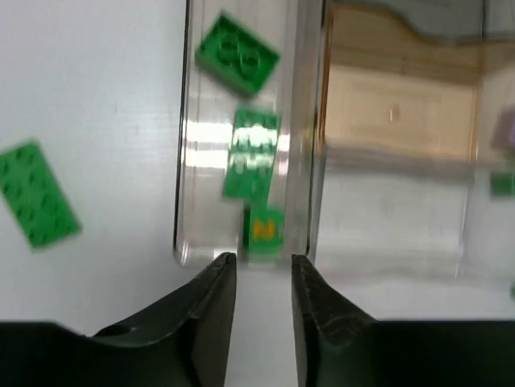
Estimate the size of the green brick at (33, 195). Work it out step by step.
True span ≈ 6.3 cm
Opposite edges: (9, 149), (56, 240)
Span in the image = √((56 - 9)² + (240 - 149)²) = 102 px
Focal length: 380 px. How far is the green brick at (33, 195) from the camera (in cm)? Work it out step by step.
Depth = focal length × true span / span in the image = 380 × 6.3 / 102 = 23.5 cm
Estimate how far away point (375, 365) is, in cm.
3.5
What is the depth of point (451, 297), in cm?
31.7
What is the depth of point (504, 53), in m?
0.26
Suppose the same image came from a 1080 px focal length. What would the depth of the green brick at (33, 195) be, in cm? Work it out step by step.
Depth = focal length × true span / span in the image = 1080 × 6.3 / 102 = 66.7 cm
